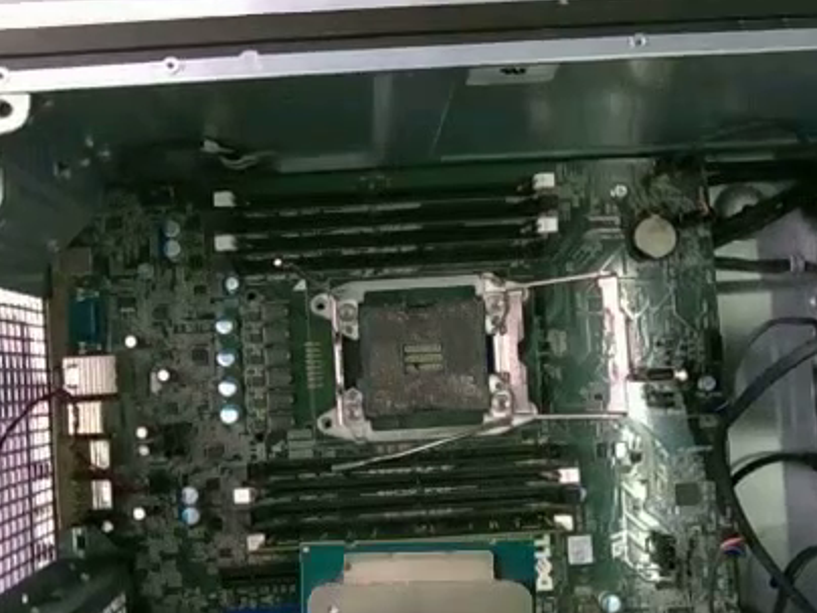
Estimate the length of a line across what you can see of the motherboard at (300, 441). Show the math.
True size ≈ 29.2 cm
Edge pixels: (74, 439), (702, 445)
Apparent size = √((702 - 74)² + (445 - 439)²) = 628 px
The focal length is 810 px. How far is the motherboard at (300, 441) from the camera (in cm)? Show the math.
Distance from the camera = focal length × true size / apparent size = 810 × 29.2 / 628 = 37.7 cm
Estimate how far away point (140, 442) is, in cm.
37.5
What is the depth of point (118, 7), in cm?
40.6
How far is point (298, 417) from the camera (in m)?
0.38
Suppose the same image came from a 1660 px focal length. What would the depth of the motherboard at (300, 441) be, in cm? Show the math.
Distance from the camera = focal length × true size / apparent size = 1660 × 29.2 / 628 = 77.2 cm
